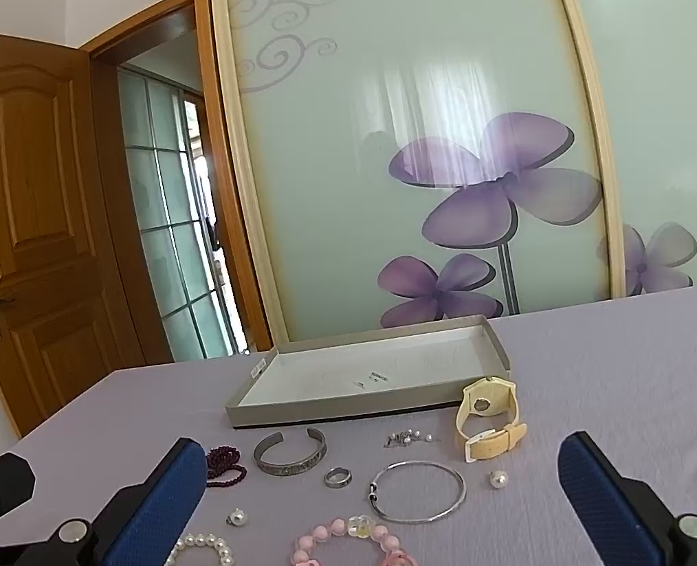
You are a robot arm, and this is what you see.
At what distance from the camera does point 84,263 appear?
153.1 cm, roughly.
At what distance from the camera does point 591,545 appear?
17.9 cm, roughly.
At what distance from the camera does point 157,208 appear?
235.7 cm, roughly.
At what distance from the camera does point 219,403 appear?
50.1 cm, roughly.
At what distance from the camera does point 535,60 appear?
79.5 cm, roughly.
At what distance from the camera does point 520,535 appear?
20.8 cm, roughly.
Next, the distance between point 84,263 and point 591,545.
Best guess: 185.8 cm.
